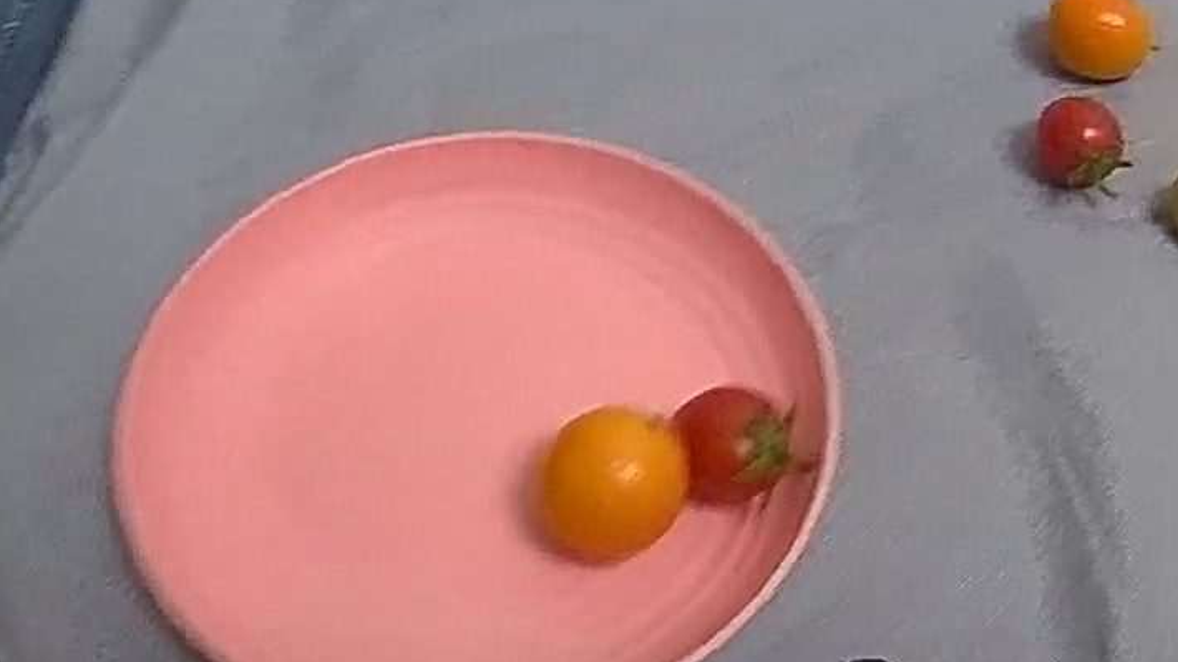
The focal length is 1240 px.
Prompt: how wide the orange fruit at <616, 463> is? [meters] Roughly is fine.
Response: 0.04

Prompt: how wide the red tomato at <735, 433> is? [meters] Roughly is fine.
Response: 0.03

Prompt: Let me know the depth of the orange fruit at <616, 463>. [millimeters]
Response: 304

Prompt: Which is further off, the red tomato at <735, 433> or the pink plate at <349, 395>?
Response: pink plate

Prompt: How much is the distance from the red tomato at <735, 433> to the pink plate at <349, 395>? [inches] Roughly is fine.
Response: 5

